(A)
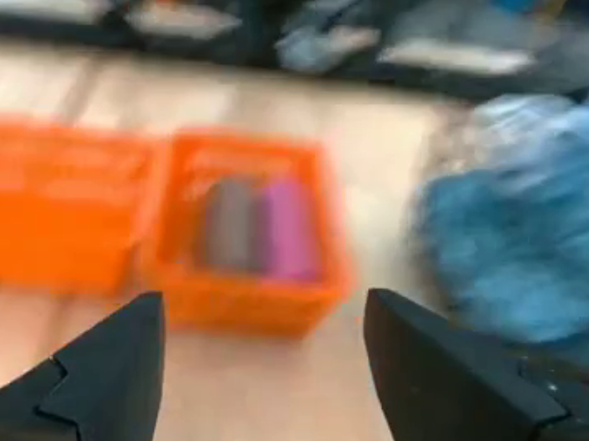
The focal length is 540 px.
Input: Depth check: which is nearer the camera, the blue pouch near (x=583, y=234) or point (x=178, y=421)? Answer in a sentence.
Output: I'd say point (x=178, y=421).
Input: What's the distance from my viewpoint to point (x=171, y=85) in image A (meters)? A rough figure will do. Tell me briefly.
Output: Looks like 0.57m.
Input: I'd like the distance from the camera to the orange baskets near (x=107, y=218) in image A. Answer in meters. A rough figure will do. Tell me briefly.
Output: About 0.38m from the camera.
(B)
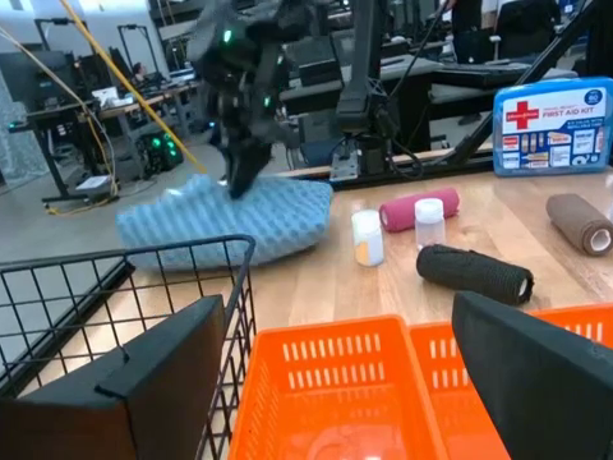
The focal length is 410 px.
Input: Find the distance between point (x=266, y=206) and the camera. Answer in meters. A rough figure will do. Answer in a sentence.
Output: The camera is 0.56m from point (x=266, y=206).
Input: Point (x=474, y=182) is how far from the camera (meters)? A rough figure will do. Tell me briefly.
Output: Somewhere near 0.67m.
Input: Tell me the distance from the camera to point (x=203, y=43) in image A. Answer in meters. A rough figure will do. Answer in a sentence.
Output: I'd estimate 0.61m.
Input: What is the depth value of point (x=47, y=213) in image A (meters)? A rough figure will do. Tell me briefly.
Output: Somewhere near 0.37m.
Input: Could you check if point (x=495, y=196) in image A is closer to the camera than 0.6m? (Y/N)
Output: Y
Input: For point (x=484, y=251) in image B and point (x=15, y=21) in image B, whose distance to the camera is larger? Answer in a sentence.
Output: It's point (x=15, y=21) in image B.
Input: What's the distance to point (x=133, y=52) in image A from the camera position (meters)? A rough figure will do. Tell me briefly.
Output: 0.60m, roughly.
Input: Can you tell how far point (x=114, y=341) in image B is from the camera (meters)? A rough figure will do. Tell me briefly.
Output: Looks like 0.44m.
